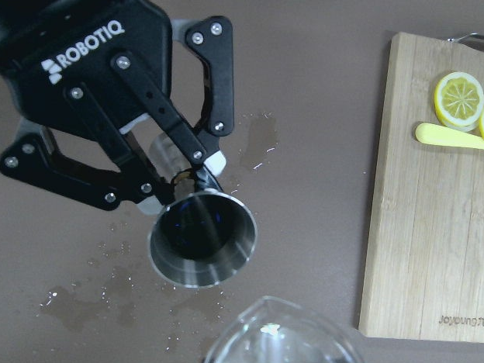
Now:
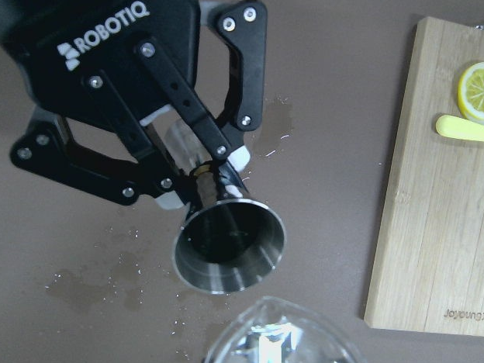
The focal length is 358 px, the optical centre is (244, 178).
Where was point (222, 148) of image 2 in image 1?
[199, 153]
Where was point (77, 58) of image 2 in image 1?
[59, 73]
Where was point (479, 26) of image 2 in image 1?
[450, 39]
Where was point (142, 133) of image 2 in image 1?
[121, 140]
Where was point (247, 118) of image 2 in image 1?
[220, 124]
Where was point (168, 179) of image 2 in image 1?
[148, 184]
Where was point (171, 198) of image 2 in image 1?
[151, 204]
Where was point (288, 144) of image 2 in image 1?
[274, 157]
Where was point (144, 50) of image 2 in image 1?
[120, 62]
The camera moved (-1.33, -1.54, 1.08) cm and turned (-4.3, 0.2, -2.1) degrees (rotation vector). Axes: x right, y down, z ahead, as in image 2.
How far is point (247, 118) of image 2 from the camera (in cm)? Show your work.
Same point in image 1: (220, 124)
Lens distortion: small
With the camera's turn undone = (220, 124) rotated by (4.3, -0.2, 2.1) degrees = (221, 95)
Parallax in x = 221 - 247 = -26 px
Pixels from centre = 221 - 244 = -23 px
Depth = (focal length × move right - pixels from centre × move ahead) / parallax = (358 × (-1.33) - (-23) × 1.08) / (-26) = (-476.14 - (-24.84)) / (-26) = -451.3 / (-26) = 17.4 cm
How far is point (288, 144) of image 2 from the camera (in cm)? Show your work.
Same point in image 1: (274, 157)
Lens distortion: small
With the camera's turn undone = (274, 157) rotated by (4.3, -0.2, 2.1) degrees = (274, 131)
Parallax in x = 274 - 288 = -14 px
Pixels from centre = 274 - 244 = 30 px
Depth = (focal length × move right - pixels from centre × move ahead) / parallax = (358 × (-1.33) - 30 × 1.08) / (-14) = (-476.14 - 32.4) / (-14) = -508.54 / (-14) = 36.3 cm
